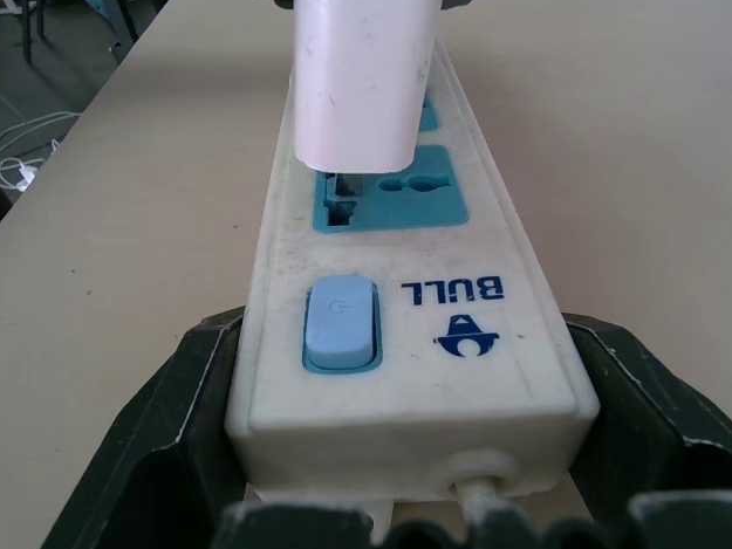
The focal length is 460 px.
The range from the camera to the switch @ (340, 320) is 74 mm.
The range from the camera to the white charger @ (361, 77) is 73 mm.
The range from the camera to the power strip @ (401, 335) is 76 mm.
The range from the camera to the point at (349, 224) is 96 mm.
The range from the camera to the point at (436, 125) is 124 mm.
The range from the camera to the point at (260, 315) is 80 mm.
